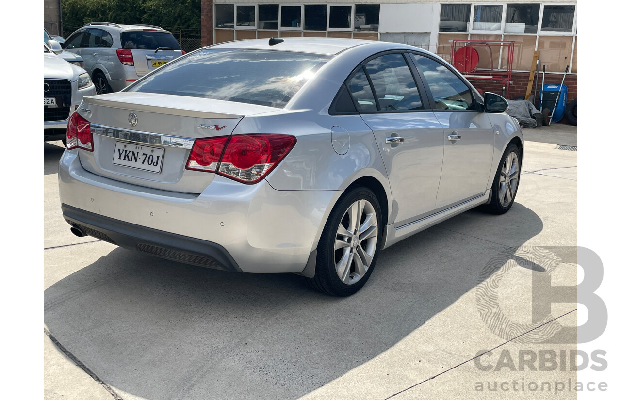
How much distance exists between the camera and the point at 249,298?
369 cm

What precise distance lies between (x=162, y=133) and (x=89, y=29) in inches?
448

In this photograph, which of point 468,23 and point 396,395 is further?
point 468,23

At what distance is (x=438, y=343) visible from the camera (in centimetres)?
324

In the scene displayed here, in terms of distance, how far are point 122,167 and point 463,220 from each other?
11.5 ft

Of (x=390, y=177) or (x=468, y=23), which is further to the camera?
(x=468, y=23)

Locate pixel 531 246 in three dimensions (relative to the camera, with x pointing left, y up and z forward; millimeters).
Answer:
(-1868, -389, 4984)

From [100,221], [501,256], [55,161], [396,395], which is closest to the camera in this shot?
[396,395]

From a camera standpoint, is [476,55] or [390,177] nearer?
[390,177]

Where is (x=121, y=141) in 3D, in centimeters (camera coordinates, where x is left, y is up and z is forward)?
(108, 33, 337)

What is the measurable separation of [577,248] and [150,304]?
353cm

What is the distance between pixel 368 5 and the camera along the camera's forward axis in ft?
61.5

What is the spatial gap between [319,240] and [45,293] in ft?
5.64

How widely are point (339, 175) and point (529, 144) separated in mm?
9198

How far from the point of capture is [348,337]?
3250mm

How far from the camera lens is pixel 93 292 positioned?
366 centimetres

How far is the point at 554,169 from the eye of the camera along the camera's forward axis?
8.57 metres

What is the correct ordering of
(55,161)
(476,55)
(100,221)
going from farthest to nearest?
(476,55), (55,161), (100,221)

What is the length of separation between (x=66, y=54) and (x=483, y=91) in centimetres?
1119

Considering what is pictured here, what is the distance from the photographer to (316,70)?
363cm

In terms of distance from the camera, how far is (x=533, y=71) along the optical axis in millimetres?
16094

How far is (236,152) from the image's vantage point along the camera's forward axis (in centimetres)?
303

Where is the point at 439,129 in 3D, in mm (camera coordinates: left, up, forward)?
(-967, 526, 4418)
